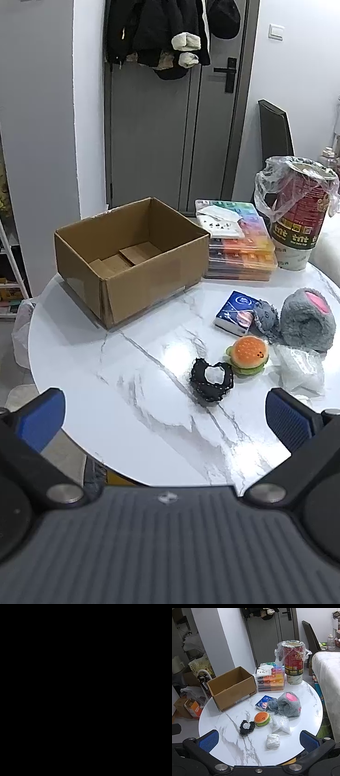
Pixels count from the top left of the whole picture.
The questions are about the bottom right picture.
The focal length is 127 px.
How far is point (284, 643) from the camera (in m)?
0.55
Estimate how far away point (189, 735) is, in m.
1.43
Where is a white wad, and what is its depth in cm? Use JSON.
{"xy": [273, 741], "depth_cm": 38.4}
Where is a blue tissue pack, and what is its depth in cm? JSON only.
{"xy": [262, 703], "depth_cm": 53.6}
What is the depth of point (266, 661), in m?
2.14
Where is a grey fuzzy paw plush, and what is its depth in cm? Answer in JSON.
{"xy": [290, 703], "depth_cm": 43.9}
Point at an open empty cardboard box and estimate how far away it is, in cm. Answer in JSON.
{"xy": [232, 687], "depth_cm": 53.6}
